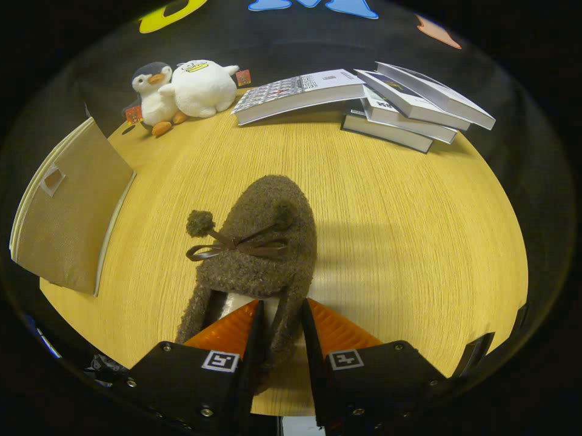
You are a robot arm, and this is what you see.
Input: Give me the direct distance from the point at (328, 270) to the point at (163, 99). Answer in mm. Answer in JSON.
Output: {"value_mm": 512}
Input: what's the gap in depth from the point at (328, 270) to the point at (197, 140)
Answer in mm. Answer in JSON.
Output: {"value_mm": 145}
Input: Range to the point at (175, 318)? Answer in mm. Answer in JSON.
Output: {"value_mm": 168}
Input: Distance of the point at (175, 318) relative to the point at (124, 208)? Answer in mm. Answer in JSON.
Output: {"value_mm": 244}
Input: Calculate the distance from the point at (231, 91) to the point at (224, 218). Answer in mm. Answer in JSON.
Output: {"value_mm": 373}
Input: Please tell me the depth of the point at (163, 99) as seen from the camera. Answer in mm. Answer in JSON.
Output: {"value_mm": 304}
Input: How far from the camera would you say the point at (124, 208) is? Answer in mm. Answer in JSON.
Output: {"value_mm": 263}
